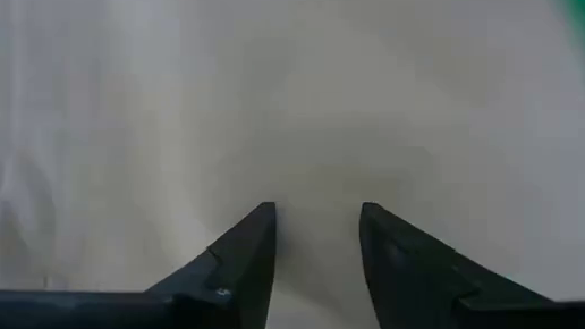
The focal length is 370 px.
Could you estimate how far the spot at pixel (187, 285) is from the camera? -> Approximately 0.059 m.
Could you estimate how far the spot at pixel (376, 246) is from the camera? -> Approximately 0.089 m.
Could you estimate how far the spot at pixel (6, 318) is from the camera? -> Approximately 0.035 m.
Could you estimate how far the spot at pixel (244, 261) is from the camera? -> Approximately 0.068 m.
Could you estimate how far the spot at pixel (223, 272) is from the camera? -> Approximately 0.064 m.
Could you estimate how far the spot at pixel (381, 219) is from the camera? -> Approximately 0.092 m.
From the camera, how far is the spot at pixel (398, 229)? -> Approximately 0.086 m.
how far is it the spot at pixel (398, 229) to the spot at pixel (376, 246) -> Approximately 0.007 m.
